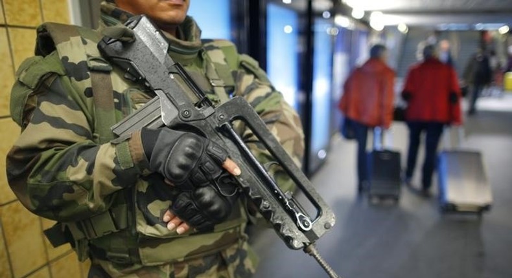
size check: the rolling suitcase near [463, 180] or the person in red jacket near [429, 111], which wins?
=> The person in red jacket
Would you mind estimating how wide the person in red jacket near [429, 111] is?
=> ~0.61 metres
Looking at the rolling suitcase near [463, 180], how wide is it?
=> ~0.52 metres
